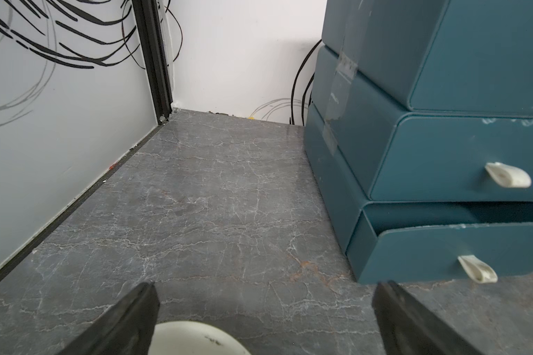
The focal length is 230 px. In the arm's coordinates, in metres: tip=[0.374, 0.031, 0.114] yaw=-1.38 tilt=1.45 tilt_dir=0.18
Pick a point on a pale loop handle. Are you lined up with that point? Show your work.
Pale loop handle: pixel (481, 273)
Going straight down, the gripper lands: below the picture
Offset right in the picture ≈ 0.180 m
Offset up in the picture ≈ 0.057 m
Picture right, in the arm's axes = (cos(yaw), sin(yaw)) = (cos(-1.38), sin(-1.38)) = (0.190, -0.982)
Picture up, in the arm's axes = (-sin(yaw), cos(yaw)) = (0.982, 0.190)
Move = offset right × picture right + offset up × picture up = 0.180 × (0.190, -0.982) + 0.057 × (0.982, 0.190) = (0.090, -0.166) m
Target = tip + move = (0.374, 0.031) + (0.090, -0.166) = (0.464, -0.135) m
Distance to move = √(0.090² + (-0.166)²) = 0.189 m
Lined up (within 0.02 m)? 0.189 ≥ 0.02, so no
